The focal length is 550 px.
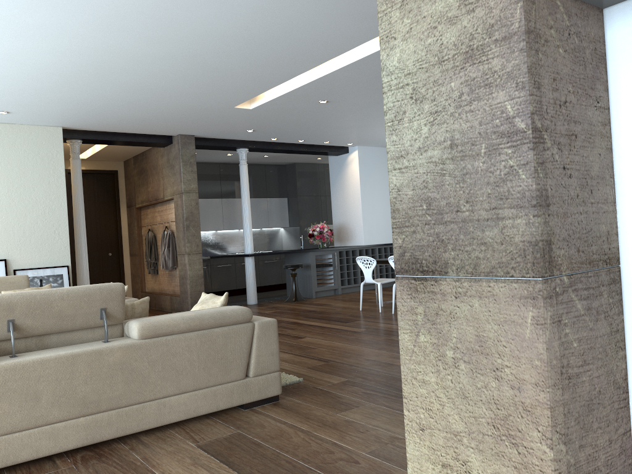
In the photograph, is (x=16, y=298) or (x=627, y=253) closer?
(x=627, y=253)

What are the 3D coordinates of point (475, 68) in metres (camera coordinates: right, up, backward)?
(0.42, 0.45, -1.46)

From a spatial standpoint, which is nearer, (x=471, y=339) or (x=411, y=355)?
(x=471, y=339)

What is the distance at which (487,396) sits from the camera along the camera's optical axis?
1.48 meters

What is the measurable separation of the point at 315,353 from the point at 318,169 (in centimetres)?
858

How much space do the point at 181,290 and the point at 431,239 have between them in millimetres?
8120

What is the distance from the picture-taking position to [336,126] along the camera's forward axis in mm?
9215

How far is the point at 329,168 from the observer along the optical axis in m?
12.1

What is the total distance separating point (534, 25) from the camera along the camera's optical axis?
1359mm

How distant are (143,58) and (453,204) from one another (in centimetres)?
462

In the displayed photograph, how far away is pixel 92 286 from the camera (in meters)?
3.34

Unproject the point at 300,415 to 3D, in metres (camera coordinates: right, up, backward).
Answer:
(-0.10, -1.16, -3.54)

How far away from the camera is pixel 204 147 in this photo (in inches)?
383

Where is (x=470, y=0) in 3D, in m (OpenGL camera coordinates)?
(0.41, 0.63, -1.46)

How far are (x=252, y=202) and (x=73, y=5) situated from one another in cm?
881

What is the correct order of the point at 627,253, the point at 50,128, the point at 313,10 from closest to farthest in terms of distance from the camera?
the point at 627,253 → the point at 313,10 → the point at 50,128

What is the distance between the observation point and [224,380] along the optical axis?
11.9 ft

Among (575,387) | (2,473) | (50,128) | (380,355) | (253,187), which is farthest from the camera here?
(253,187)

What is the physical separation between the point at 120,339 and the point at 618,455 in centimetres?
278

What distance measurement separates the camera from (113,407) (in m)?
3.20

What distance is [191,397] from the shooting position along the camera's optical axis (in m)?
3.49

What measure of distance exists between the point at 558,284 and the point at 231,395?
2730mm

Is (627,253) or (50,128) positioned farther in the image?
(50,128)
